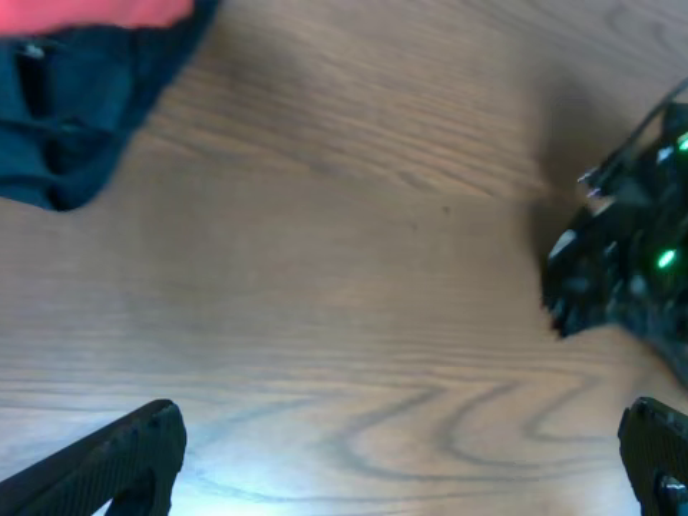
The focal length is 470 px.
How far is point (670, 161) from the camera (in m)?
0.331
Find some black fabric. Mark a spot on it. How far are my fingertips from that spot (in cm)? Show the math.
Where the fingertips would meet: at (400, 423), depth ≈ 9.5 cm
Black fabric: at (49, 95), depth ≈ 25.4 cm
Ahead = object depth − fingertip depth = 25.4 − 9.5 = 15.9 cm
Right of the fingertips ≈ -19.5 cm
Down from the fingertips ≈ -12.4 cm
Total distance = √(ahead² + right² + down²) = √(15.9² + (-19.5)² + (-12.4)²) = 28.1 cm
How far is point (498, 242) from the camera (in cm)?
45.9
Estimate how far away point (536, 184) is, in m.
0.493
